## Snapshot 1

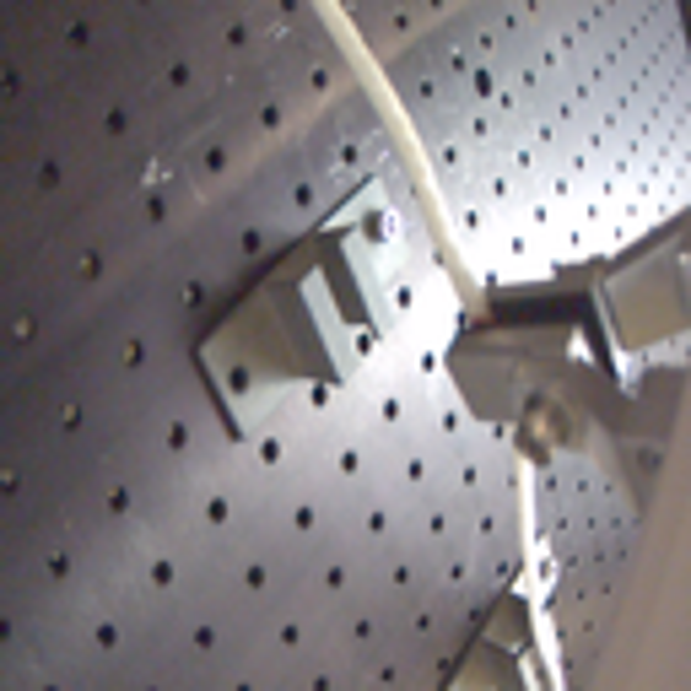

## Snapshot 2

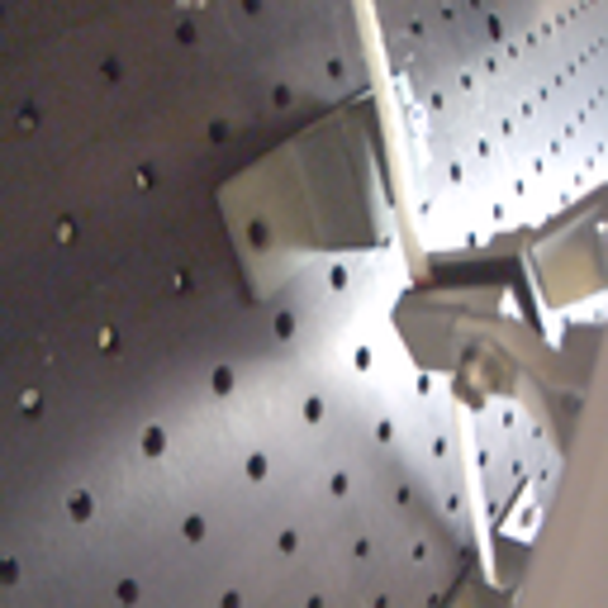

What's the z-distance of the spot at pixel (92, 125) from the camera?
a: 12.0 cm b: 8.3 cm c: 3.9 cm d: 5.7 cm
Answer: a
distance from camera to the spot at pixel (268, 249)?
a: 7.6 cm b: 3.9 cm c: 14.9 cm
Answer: c
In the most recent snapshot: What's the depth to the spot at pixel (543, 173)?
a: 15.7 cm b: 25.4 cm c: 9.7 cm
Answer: b
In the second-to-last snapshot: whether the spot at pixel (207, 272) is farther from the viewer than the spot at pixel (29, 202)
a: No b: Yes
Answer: b
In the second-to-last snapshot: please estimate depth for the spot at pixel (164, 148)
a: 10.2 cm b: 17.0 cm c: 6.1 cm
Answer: b
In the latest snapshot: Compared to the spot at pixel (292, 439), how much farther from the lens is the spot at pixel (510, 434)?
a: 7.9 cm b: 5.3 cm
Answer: a
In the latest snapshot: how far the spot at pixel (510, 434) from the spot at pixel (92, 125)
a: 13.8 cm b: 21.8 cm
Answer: b
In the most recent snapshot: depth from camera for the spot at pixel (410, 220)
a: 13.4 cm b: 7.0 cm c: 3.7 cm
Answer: a
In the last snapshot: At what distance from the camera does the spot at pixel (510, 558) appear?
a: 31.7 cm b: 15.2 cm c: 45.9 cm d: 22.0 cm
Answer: d
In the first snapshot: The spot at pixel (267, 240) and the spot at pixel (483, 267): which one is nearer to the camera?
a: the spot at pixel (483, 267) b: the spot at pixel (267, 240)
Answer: b
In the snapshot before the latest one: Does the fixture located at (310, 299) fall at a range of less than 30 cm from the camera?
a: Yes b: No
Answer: a
